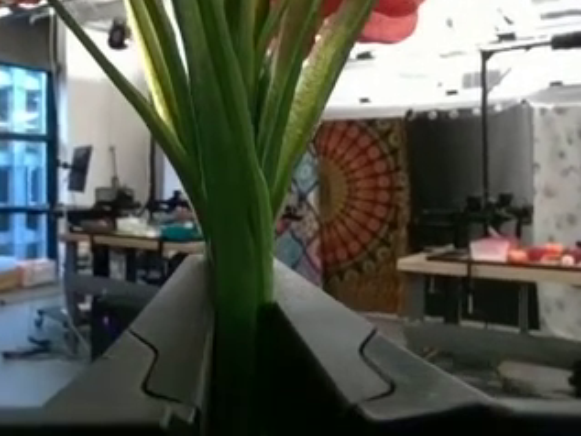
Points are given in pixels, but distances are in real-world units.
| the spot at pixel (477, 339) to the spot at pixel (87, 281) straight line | 237 cm |
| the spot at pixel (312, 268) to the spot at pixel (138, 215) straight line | 173 cm |
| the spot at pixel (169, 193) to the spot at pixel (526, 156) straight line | 250 cm |
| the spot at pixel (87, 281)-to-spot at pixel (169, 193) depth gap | 67 cm |
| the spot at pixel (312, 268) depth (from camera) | 527 cm |
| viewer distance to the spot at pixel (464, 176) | 353 cm |
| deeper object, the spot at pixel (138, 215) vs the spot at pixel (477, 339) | the spot at pixel (138, 215) |
